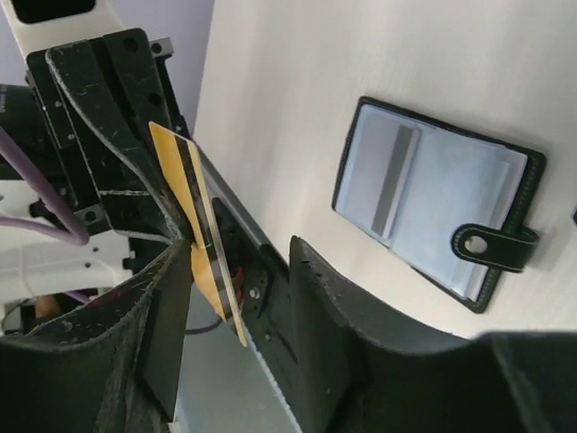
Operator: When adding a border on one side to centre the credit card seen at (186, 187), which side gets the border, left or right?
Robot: left
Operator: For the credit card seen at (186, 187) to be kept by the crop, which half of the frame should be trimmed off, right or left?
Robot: right
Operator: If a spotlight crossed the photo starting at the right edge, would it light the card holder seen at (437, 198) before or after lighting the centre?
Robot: before
